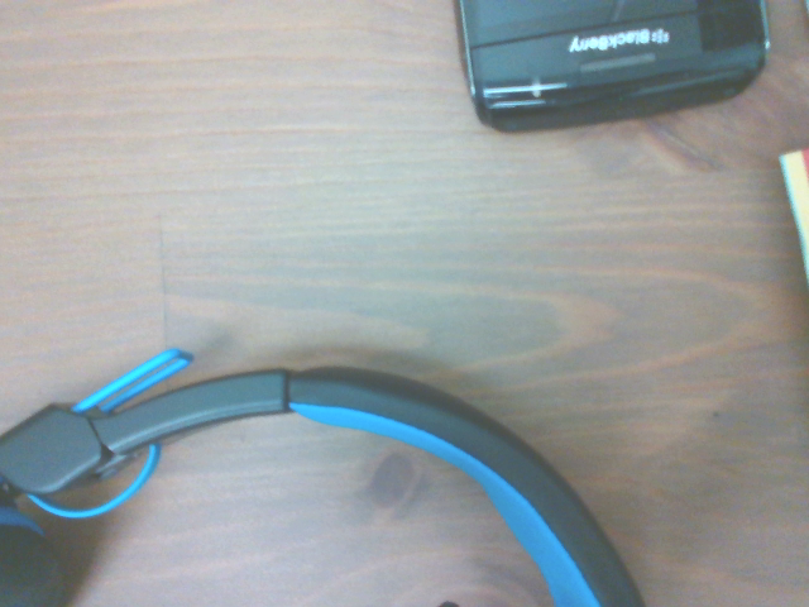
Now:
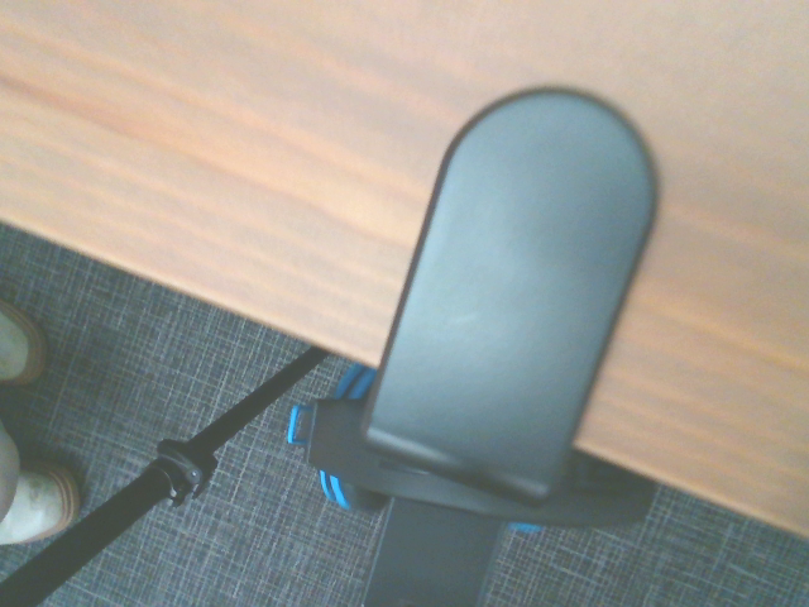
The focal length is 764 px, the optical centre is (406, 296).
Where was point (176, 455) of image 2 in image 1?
out of view
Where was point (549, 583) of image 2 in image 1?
out of view
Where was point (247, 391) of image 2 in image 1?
out of view
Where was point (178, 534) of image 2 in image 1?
out of view
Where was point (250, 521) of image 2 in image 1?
out of view
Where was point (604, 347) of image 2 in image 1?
out of view
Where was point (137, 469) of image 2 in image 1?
out of view
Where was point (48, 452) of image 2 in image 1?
out of view
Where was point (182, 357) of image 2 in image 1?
out of view
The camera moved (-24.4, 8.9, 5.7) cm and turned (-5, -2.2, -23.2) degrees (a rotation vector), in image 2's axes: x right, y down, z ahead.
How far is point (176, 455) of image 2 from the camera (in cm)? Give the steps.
Same point in image 1: out of view, so can't triangulate
Depth ≈ 55.0 cm
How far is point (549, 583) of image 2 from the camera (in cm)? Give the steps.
Same point in image 1: out of view, so can't triangulate
Depth ≈ 88.0 cm
